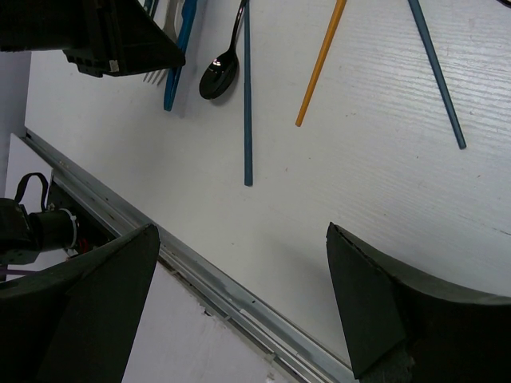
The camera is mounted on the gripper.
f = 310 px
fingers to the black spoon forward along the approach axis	0.206 m
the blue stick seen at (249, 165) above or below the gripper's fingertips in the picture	above
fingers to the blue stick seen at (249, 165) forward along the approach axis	0.142 m
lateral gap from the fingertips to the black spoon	left by 0.031 m
